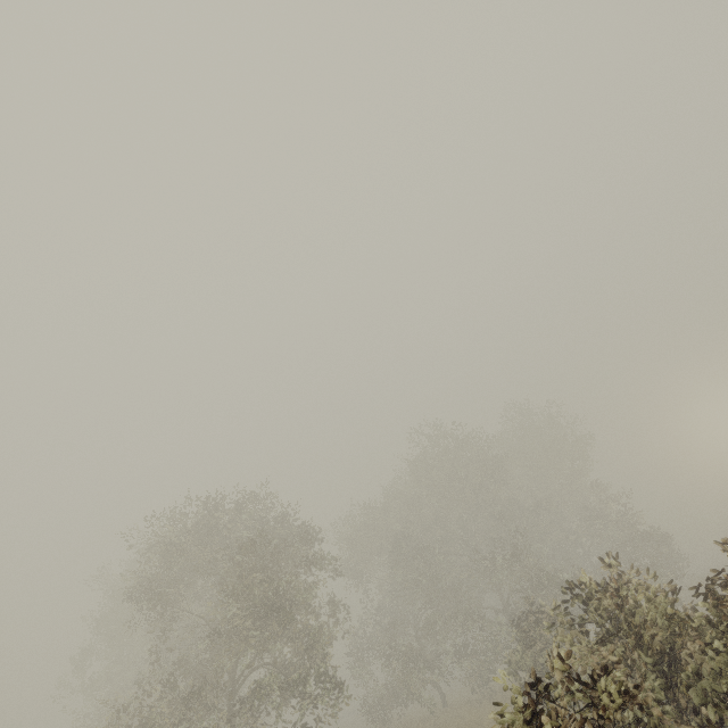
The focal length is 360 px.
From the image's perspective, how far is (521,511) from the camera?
93.7 feet

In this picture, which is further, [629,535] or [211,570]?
[629,535]

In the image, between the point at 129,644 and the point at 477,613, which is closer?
the point at 477,613

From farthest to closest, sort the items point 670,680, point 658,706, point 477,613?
1. point 477,613
2. point 670,680
3. point 658,706

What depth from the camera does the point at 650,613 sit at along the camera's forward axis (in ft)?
20.6

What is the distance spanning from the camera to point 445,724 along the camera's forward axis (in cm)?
1948

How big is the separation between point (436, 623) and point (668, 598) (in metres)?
21.7

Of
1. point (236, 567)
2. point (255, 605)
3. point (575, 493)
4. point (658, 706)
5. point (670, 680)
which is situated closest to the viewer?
point (658, 706)

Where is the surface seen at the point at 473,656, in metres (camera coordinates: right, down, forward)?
(6.90, 18.42, 22.89)

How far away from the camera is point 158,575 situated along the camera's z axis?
46.8 feet

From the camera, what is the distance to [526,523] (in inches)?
1099

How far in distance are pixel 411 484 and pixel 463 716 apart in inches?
548

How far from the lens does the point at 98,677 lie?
26.8 metres

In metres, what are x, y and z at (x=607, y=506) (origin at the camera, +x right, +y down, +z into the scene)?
(18.44, 10.79, 27.52)

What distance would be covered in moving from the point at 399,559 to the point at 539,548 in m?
9.80

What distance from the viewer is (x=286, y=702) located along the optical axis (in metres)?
16.0

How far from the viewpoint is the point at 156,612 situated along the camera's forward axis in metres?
15.6

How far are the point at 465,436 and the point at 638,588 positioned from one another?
880 inches

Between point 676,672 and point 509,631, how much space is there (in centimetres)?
1746

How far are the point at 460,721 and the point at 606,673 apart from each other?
20569mm

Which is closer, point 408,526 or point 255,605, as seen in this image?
point 255,605

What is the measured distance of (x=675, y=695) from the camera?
6.25 metres
